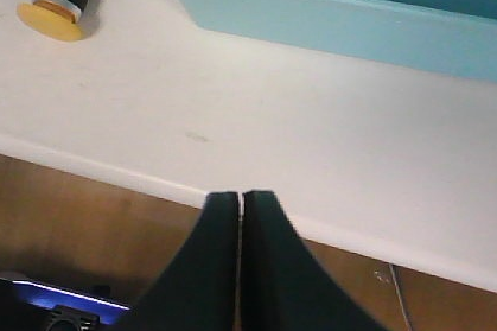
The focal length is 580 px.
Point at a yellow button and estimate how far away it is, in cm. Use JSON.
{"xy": [40, 18], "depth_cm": 33.9}
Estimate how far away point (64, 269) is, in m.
1.014
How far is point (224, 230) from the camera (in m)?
0.095
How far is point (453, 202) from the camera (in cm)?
33.2
